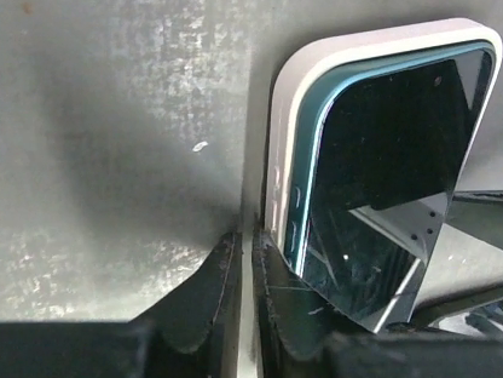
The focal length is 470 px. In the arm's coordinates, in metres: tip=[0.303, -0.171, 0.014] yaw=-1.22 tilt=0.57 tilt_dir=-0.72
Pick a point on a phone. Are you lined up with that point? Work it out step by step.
Phone: pixel (393, 182)
Spot straight below the gripper: (240, 238)
Offset right in the image ≈ 0.042 m
Offset up in the image ≈ 0.019 m
Image right, in the arm's axes = (cos(yaw), sin(yaw)) = (cos(-1.22), sin(-1.22)) = (0.344, -0.939)
Image up, in the arm's axes = (-sin(yaw), cos(yaw)) = (0.939, 0.344)
Move = offset right · image right + offset up · image up = 0.042 · (0.344, -0.939) + 0.019 · (0.939, 0.344) = (0.032, -0.033) m
Goal = tip + move = (0.303, -0.171) + (0.032, -0.033) = (0.335, -0.204) m
Length of the move = √(0.032² + (-0.033)²) = 0.046 m
Lined up (within 0.02 m)? 0.046 ≥ 0.02, so no
